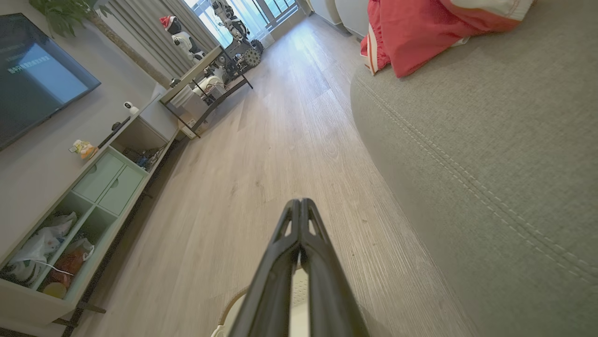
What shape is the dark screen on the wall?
Flat rectangle

Tell me which of the point at (258, 74) and the TV cabinet seen at (93, 187) sits nearer to the lens. Tell me briefly.
It's the TV cabinet seen at (93, 187).

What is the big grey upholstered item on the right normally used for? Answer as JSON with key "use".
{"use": "sitting"}

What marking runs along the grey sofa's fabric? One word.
Stitching

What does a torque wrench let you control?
How tightly a bolt is turned

